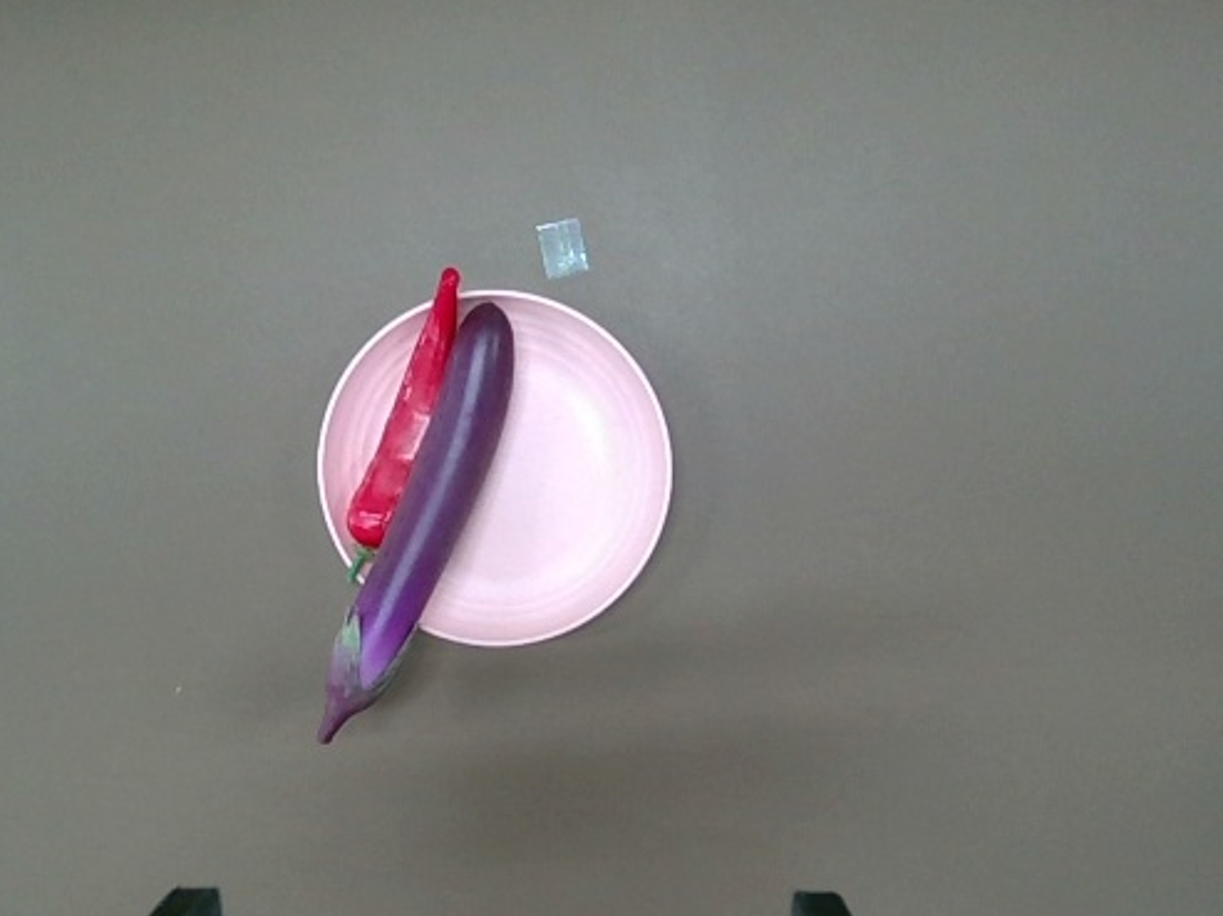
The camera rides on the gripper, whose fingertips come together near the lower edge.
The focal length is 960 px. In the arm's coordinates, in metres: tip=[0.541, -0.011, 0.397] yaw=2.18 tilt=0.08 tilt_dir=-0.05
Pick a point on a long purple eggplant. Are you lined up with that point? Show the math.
Long purple eggplant: pixel (477, 388)
Going straight down, the gripper lands at: (587, 555)
Offset right in the picture ≈ -0.056 m
Offset up in the picture ≈ 0.095 m
Picture right, in the arm's axes = (cos(yaw), sin(yaw)) = (cos(2.18), sin(2.18)) = (-0.572, 0.820)
Picture up, in the arm's axes = (-sin(yaw), cos(yaw)) = (-0.820, -0.572)
Move = offset right * picture right + offset up * picture up = -0.056 * (-0.572, 0.820) + 0.095 * (-0.820, -0.572) = (-0.046, -0.100) m
Target = tip + move = (0.541, -0.011) + (-0.046, -0.100) = (0.495, -0.111) m
Distance to move = sqrt((-0.046)^2 + (-0.100)^2) = 0.110 m
Lined up (within 0.02 m)? 0.110 >= 0.02, so no
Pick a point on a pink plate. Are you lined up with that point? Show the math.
Pink plate: pixel (571, 512)
Going straight down, the gripper lands at: (587, 555)
Offset right in the picture ≈ -0.009 m
Offset up in the picture ≈ 0.024 m
Picture right, in the arm's axes = (cos(yaw), sin(yaw)) = (cos(2.18), sin(2.18)) = (-0.572, 0.820)
Picture up, in the arm's axes = (-sin(yaw), cos(yaw)) = (-0.820, -0.572)
Move = offset right * picture right + offset up * picture up = -0.009 * (-0.572, 0.820) + 0.024 * (-0.820, -0.572) = (-0.015, -0.021) m
Target = tip + move = (0.541, -0.011) + (-0.015, -0.021) = (0.526, -0.032) m
Distance to move = sqrt((-0.015)^2 + (-0.021)^2) = 0.026 m
Lined up (within 0.02 m)? 0.026 >= 0.02, so no
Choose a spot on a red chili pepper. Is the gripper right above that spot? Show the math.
Red chili pepper: pixel (383, 482)
Going straight down, the gripper lands at: (587, 555)
Offset right in the picture ≈ -0.111 m
Offset up in the picture ≈ 0.045 m
Picture right, in the arm's axes = (cos(yaw), sin(yaw)) = (cos(2.18), sin(2.18)) = (-0.572, 0.820)
Picture up, in the arm's axes = (-sin(yaw), cos(yaw)) = (-0.820, -0.572)
Move = offset right * picture right + offset up * picture up = -0.111 * (-0.572, 0.820) + 0.045 * (-0.820, -0.572) = (0.027, -0.117) m
Target = tip + move = (0.541, -0.011) + (0.027, -0.117) = (0.568, -0.128) m
Distance to move = sqrt(0.027^2 + (-0.117)^2) = 0.120 m
Lined up (within 0.02 m)? 0.120 >= 0.02, so no
